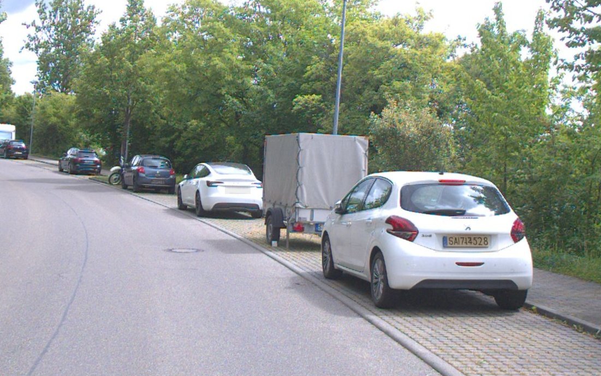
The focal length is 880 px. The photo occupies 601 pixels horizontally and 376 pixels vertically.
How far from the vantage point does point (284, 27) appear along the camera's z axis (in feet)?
118

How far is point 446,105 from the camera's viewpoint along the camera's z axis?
1016 inches

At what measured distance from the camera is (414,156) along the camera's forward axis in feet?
74.1

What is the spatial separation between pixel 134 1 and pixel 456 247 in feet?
122

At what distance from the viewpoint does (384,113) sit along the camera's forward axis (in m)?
23.6

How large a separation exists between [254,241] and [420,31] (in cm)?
1285

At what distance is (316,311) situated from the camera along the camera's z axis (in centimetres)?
974

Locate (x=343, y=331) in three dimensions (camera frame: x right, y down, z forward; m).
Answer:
(0.41, 1.32, 8.59)

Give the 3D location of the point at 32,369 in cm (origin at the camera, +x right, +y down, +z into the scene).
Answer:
(-208, 134, 677)

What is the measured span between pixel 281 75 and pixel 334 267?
21970 millimetres

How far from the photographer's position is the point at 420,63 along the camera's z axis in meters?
26.2

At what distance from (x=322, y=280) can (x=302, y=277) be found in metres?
0.58

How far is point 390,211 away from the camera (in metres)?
9.89

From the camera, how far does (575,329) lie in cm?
884

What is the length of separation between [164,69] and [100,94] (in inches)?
270

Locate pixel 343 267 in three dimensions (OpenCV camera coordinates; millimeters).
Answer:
(556, 990, 11651)

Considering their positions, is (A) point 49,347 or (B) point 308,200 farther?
(B) point 308,200

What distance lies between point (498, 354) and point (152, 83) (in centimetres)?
3692

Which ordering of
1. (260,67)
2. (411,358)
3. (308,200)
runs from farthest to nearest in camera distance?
(260,67), (308,200), (411,358)

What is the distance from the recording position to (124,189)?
124 feet

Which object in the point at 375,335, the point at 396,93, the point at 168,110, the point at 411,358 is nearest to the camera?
the point at 411,358

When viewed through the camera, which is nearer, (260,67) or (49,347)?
(49,347)

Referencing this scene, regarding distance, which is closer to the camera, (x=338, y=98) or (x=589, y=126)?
(x=589, y=126)
